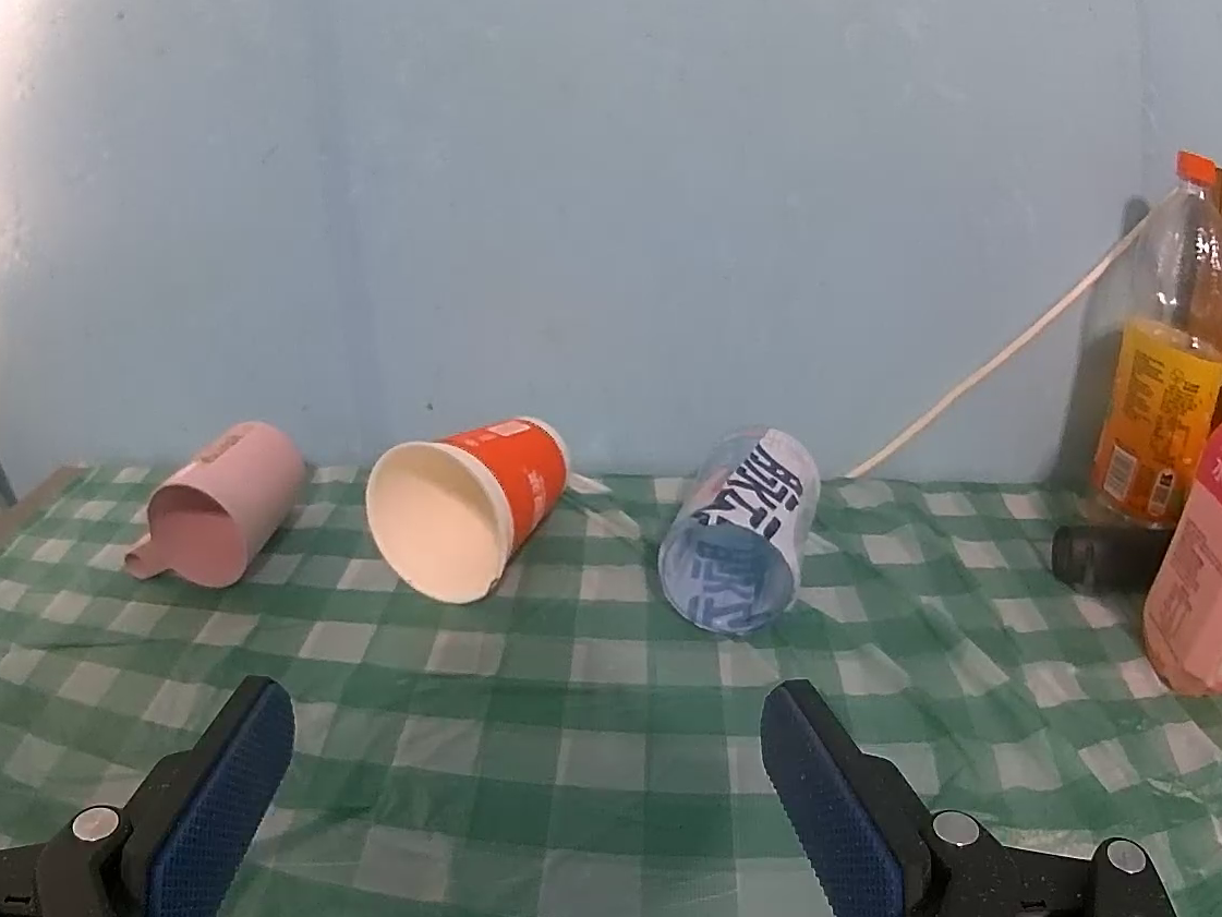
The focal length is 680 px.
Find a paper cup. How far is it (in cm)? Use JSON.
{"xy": [455, 505], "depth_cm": 35.3}
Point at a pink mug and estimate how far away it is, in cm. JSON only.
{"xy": [218, 509], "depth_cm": 38.6}
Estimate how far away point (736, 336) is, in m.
0.409
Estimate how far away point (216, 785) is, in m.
0.080
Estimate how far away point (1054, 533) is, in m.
0.330
